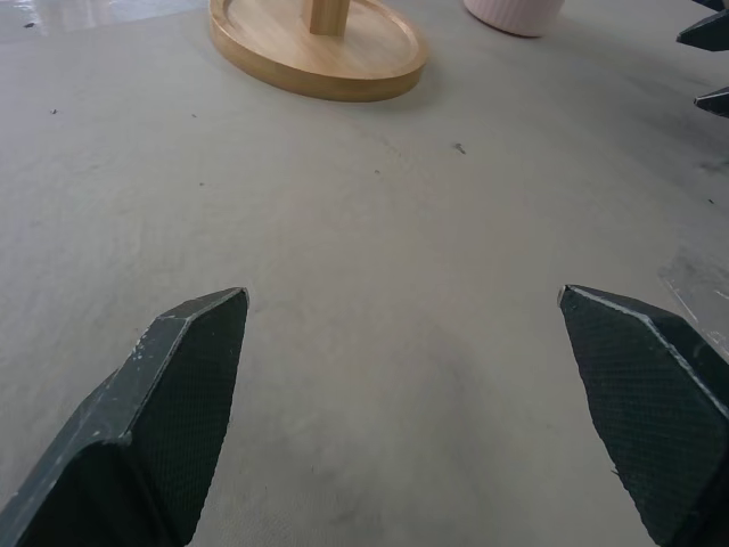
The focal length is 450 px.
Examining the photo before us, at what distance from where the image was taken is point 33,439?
0.101m

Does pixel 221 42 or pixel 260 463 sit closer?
pixel 260 463

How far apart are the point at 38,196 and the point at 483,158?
18.3 centimetres

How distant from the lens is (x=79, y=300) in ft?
0.409

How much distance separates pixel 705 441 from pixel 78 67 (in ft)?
0.788

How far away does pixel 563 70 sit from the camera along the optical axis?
1.049 feet

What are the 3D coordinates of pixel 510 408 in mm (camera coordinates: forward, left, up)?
(134, -44, -40)

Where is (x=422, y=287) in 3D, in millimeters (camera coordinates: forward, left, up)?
(158, -20, -4)

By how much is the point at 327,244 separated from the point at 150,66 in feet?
0.418

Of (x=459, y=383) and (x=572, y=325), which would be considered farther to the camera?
(x=459, y=383)

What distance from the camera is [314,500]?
0.107m

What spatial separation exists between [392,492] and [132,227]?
11.3 cm

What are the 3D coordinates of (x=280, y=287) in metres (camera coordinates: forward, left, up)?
(0.144, 0.027, -0.004)

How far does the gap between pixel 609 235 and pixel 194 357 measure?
19.4 centimetres

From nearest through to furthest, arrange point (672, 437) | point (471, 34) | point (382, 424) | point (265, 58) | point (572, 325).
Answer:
point (672, 437) < point (572, 325) < point (382, 424) < point (265, 58) < point (471, 34)

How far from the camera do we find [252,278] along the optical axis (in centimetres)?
14.3

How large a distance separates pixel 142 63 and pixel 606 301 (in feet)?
0.704

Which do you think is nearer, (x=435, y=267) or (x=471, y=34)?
(x=435, y=267)

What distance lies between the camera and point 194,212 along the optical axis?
0.155 meters

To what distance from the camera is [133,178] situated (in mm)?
158

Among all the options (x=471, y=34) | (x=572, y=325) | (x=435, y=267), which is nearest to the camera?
(x=572, y=325)

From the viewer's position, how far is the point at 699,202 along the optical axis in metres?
0.242

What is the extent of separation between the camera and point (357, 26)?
26.4cm
